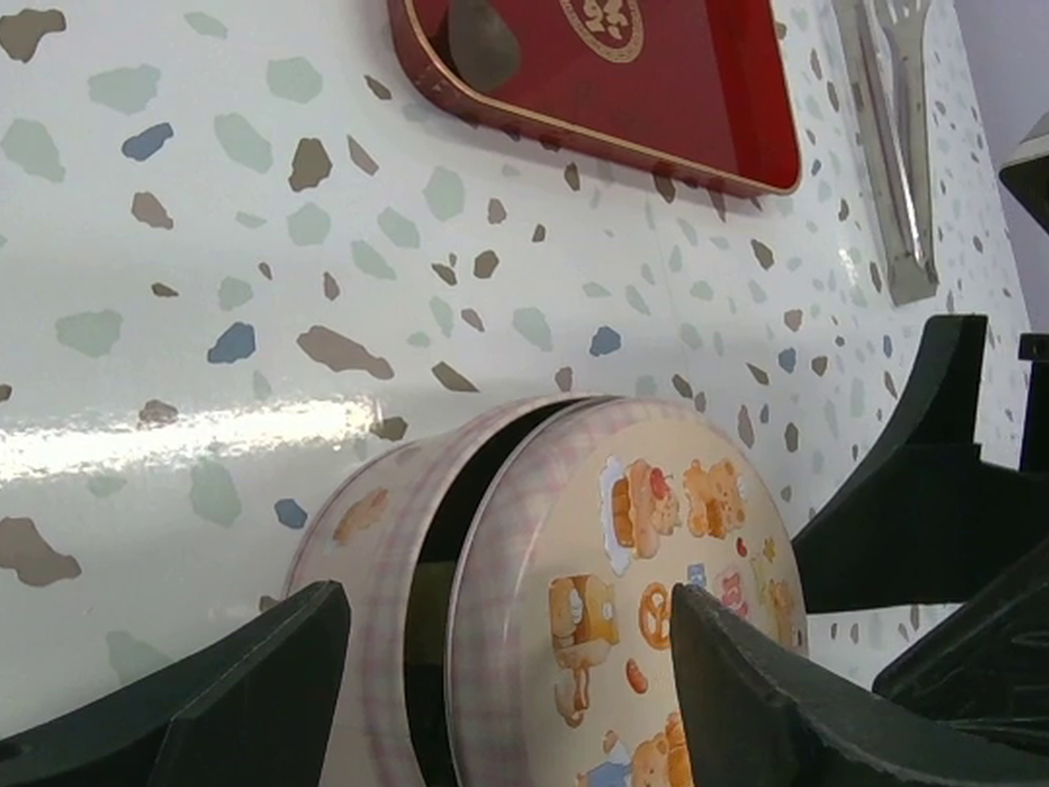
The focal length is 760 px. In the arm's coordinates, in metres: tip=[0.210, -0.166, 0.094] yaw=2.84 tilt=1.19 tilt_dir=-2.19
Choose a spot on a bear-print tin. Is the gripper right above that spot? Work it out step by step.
Bear-print tin: at (364, 544)
Going straight down, the gripper lands at: (493, 600)
Gap right in the image ≈ -0.009 m
Gap up in the image ≈ 0.015 m
Image right, in the arm's axes = (cos(yaw), sin(yaw)) = (cos(2.84), sin(2.84)) = (-0.955, 0.297)
Image up, in the arm's axes = (-sin(yaw), cos(yaw)) = (-0.297, -0.955)
Move = gap right * image right + gap up * image up = -0.009 * (-0.955, 0.297) + 0.015 * (-0.297, -0.955) = (0.004, -0.017) m
Target = tip + move = (0.210, -0.166) + (0.004, -0.017) = (0.214, -0.183) m
Distance to move = sqrt(0.004^2 + (-0.017)^2) = 0.017 m
Lined up (within 0.02 m)? 0.017 < 0.02, so yes
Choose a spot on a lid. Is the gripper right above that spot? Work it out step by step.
Lid: at (627, 501)
Going straight down, the gripper lands at: (493, 600)
Gap right in the image ≈ 0.036 m
Gap up in the image ≈ 0.025 m
Image right, in the arm's axes = (cos(yaw), sin(yaw)) = (cos(2.84), sin(2.84)) = (-0.955, 0.297)
Image up, in the arm's axes = (-sin(yaw), cos(yaw)) = (-0.297, -0.955)
Move = gap right * image right + gap up * image up = 0.036 * (-0.955, 0.297) + 0.025 * (-0.297, -0.955) = (-0.042, -0.013) m
Target = tip + move = (0.210, -0.166) + (-0.042, -0.013) = (0.168, -0.179) m
Distance to move = sqrt((-0.042)^2 + (-0.013)^2) = 0.044 m
Lined up (within 0.02 m)? 0.044 >= 0.02, so no
